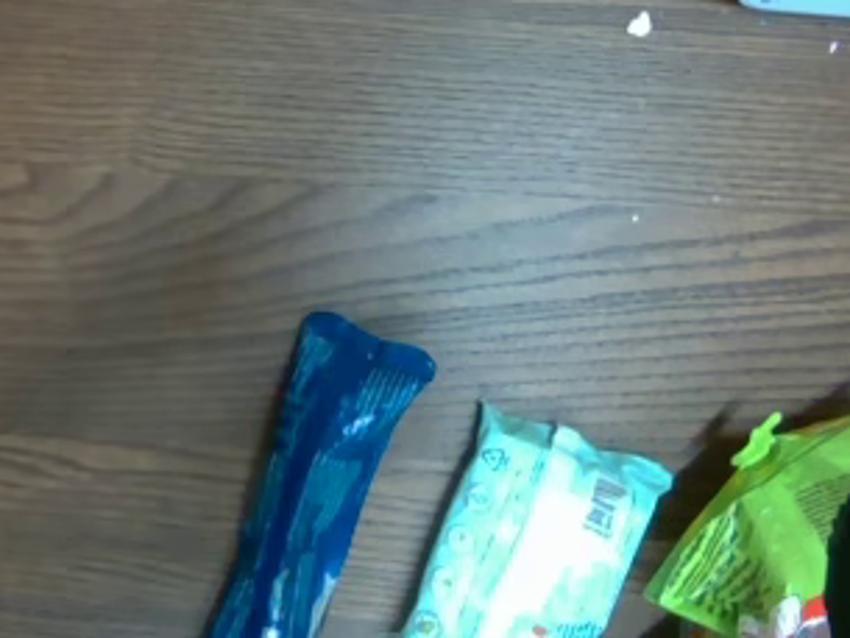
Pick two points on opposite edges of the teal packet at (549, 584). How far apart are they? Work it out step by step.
Real span ≈ 7.5 cm
Endpoints: (437, 540), (611, 608)
Span in pixels = √((611 - 437)² + (608 - 540)²) = 187 px
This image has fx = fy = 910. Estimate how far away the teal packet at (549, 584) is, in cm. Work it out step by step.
Depth = focal length × real span / span in pixels = 910 × 7.5 / 187 = 36.5 cm
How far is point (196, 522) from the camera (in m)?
0.406
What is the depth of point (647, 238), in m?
0.411
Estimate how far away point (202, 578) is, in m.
0.405
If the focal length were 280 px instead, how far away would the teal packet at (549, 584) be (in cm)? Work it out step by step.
Depth = focal length × real span / span in pixels = 280 × 7.5 / 187 = 11.2 cm
